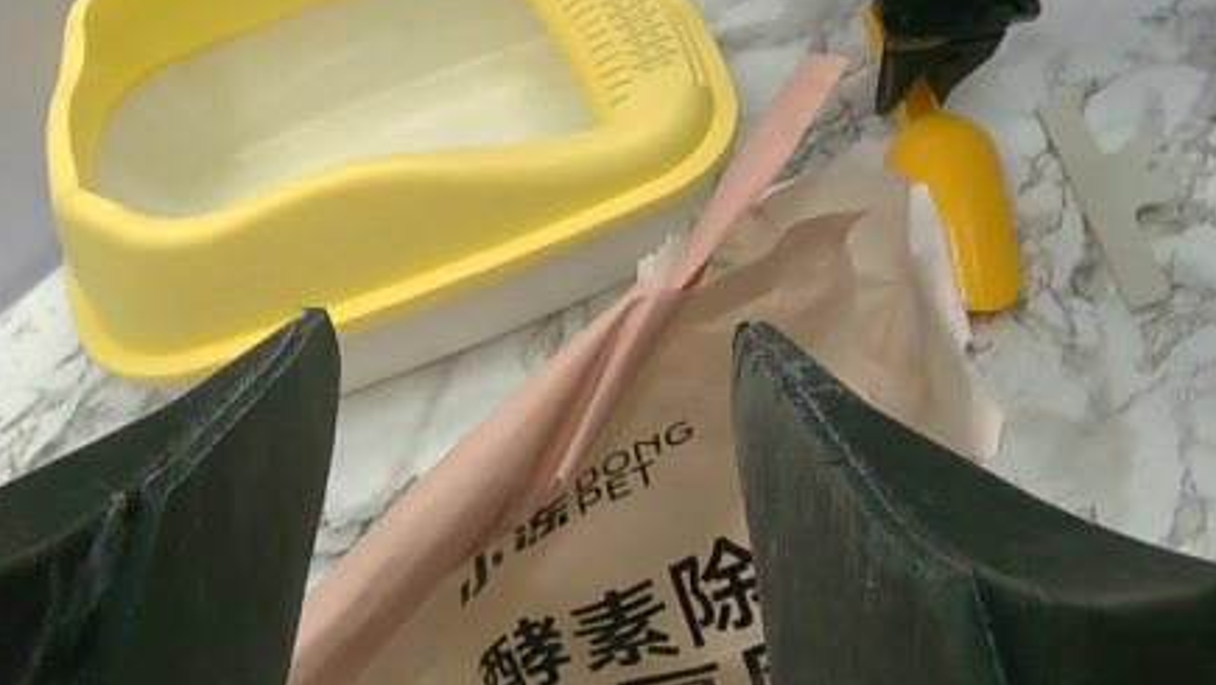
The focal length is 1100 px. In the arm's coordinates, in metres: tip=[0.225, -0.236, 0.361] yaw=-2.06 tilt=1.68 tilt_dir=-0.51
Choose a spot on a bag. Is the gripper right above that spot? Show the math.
Bag: at (655, 619)
Going straight down, the gripper lands: below the picture
Offset right in the picture ≈ -0.004 m
Offset up in the picture ≈ 0.029 m
Picture right, in the arm's axes = (cos(yaw), sin(yaw)) = (cos(-2.06), sin(-2.06)) = (-0.470, -0.883)
Picture up, in the arm's axes = (-sin(yaw), cos(yaw)) = (0.883, -0.470)
Move = offset right * picture right + offset up * picture up = -0.004 * (-0.470, -0.883) + 0.029 * (0.883, -0.470) = (0.027, -0.010) m
New position = tip + move = (0.225, -0.236) + (0.027, -0.010) = (0.252, -0.246) m
Length of the move = sqrt(0.027^2 + (-0.010)^2) = 0.029 m
Lined up (within 0.02 m)? 0.029 >= 0.02, so no
